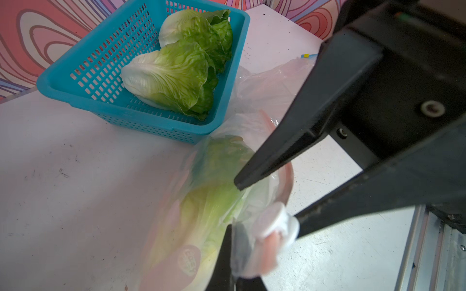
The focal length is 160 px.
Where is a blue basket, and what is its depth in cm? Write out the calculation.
Position in the image: (81, 81)
Endpoints: (80, 41), (233, 81)
Size in the image = √((233 - 80)² + (81 - 41)²) = 158 px
True size ≈ 26.2 cm
Depth = focal length · true size / size in the image = 160 · 26.2 / 158 = 26.5 cm
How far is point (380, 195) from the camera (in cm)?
6.1
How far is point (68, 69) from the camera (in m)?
0.25
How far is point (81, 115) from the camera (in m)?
0.32
